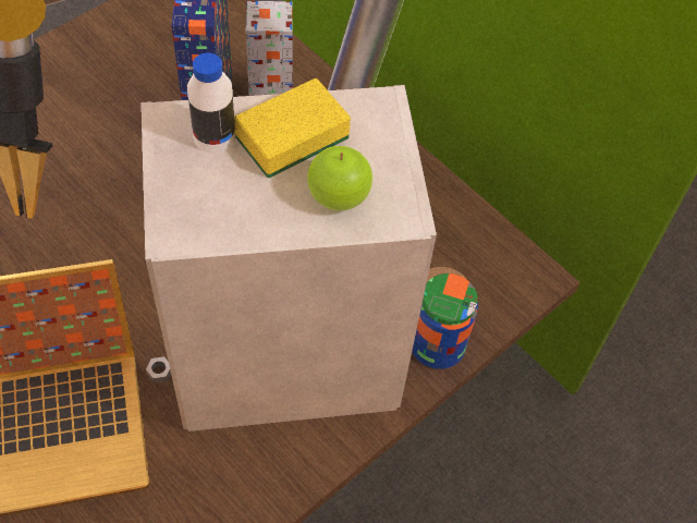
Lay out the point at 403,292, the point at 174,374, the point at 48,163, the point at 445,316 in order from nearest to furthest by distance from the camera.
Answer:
the point at 403,292
the point at 174,374
the point at 445,316
the point at 48,163

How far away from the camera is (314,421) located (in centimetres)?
144.5

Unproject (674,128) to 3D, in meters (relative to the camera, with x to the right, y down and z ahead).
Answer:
(0.503, -0.206, 1.561)

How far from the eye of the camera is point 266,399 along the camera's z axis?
1.373m

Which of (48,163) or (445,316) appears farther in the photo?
(48,163)

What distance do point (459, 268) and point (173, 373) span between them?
52.2 cm

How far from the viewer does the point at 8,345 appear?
140.7 cm

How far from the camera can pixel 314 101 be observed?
1138 mm

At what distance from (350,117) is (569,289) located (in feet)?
1.987

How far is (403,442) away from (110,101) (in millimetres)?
956

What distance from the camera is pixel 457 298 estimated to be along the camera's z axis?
4.586 ft

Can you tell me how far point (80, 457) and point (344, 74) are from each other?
0.637 meters

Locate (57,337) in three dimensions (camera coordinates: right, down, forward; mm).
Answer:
(-407, 106, 1416)

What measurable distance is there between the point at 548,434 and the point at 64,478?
3.862ft

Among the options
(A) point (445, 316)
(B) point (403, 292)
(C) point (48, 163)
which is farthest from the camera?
(C) point (48, 163)

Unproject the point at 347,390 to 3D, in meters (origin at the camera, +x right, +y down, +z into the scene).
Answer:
(-0.001, 0.176, 1.384)

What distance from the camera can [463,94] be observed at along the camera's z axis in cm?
194.1

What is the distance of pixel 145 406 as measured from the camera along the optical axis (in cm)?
144.5

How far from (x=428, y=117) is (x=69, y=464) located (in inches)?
41.57

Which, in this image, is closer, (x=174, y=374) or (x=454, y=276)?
(x=174, y=374)

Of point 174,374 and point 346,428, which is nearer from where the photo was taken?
point 174,374

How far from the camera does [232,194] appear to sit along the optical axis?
1.109m

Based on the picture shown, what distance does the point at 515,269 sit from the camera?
1.601 m
